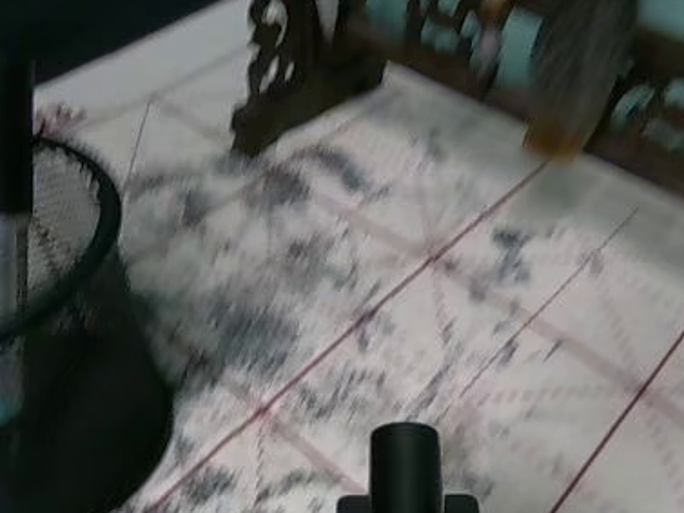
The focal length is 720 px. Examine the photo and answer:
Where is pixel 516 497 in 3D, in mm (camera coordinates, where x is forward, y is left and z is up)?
(229, -57, -80)

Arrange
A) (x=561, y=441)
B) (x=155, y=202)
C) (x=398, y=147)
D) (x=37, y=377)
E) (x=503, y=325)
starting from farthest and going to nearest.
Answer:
(x=398, y=147) > (x=155, y=202) > (x=503, y=325) > (x=561, y=441) > (x=37, y=377)

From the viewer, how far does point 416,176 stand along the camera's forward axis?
13.70 inches

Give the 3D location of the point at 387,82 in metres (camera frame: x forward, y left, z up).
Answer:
(0.408, -0.026, 0.098)

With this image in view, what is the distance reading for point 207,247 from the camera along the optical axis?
1.038 feet

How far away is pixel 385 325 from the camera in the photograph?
282mm

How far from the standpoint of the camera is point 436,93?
40.0 cm

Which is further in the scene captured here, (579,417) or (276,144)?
(276,144)

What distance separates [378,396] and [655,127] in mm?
142

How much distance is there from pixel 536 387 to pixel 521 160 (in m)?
0.138

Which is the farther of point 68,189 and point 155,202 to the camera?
point 155,202

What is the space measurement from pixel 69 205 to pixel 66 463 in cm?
7.6

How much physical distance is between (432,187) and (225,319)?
4.75 inches

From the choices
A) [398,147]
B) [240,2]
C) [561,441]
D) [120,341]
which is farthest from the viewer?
[240,2]

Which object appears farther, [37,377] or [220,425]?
[220,425]

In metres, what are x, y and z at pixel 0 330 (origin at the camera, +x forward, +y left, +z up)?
(0.159, 0.075, -0.016)

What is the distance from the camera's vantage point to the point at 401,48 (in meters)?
0.319

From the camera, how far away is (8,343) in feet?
0.527

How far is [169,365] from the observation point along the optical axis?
271 mm

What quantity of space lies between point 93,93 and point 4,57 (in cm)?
22.2

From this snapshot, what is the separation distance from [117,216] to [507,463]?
0.148m

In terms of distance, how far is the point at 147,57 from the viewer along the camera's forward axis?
43.2 centimetres

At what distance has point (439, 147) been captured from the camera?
36.5 cm
